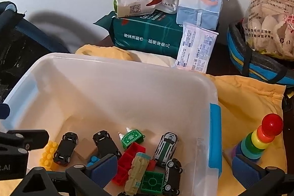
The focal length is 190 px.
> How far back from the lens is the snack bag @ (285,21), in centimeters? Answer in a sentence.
The range from the camera to the snack bag @ (285,21) is 32.6cm.
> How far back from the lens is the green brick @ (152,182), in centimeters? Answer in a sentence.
The range from the camera to the green brick @ (152,182) is 26.1cm.
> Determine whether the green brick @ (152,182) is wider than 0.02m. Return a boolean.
True
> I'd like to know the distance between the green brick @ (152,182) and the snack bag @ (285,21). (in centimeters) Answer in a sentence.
Measured in 3D, the distance from the green brick @ (152,182) to the snack bag @ (285,21) is 41.5cm.
